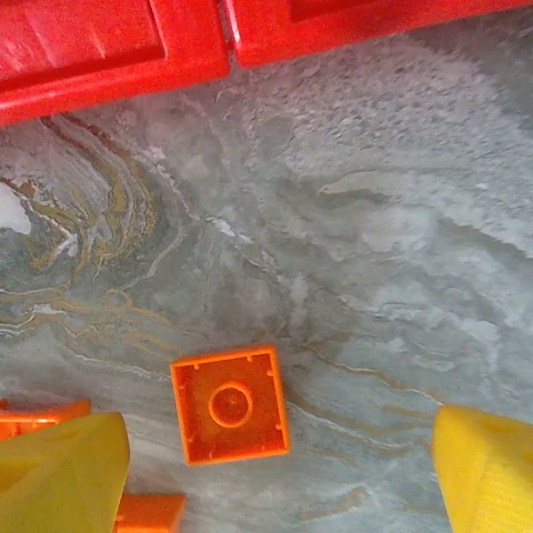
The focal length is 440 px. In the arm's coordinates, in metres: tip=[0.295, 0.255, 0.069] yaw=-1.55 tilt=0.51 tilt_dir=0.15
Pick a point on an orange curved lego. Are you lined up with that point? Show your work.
Orange curved lego: pixel (228, 391)
Going straight down, the gripper lands at: (289, 390)
Offset right in the picture ≈ -0.019 m
Offset up in the picture ≈ 0.000 m
Picture right, in the arm's axes = (cos(yaw), sin(yaw)) = (cos(-1.55), sin(-1.55)) = (0.021, -1.000)
Picture up, in the arm's axes = (-sin(yaw), cos(yaw)) = (1.000, 0.021)
Move = offset right · picture right + offset up · picture up = -0.019 · (0.021, -1.000) + 0.000 · (1.000, 0.021) = (0.000, 0.019) m
Target = tip + move = (0.295, 0.255) + (0.000, 0.019) = (0.295, 0.274) m
Length of the move = √(0.000² + 0.019²) = 0.019 m
Lined up (within 0.02 m)? 0.019 < 0.02, so yes
